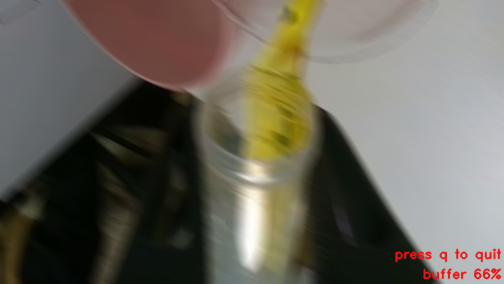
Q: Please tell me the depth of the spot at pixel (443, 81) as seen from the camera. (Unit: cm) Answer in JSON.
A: {"answer_cm": 24}
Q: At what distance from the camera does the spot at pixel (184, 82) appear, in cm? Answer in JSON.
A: {"answer_cm": 25}
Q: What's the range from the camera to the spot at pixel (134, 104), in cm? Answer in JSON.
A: {"answer_cm": 107}
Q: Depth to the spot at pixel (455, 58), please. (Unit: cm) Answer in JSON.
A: {"answer_cm": 23}
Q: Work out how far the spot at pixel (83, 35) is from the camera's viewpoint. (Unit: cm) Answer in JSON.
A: {"answer_cm": 53}
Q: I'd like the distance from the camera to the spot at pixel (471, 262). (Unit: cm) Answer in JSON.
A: {"answer_cm": 34}
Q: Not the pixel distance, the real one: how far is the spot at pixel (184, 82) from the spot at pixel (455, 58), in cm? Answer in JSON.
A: {"answer_cm": 15}
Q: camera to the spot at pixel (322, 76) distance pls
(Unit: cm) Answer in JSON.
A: {"answer_cm": 30}
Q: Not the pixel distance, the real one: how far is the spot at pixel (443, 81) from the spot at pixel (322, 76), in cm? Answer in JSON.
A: {"answer_cm": 8}
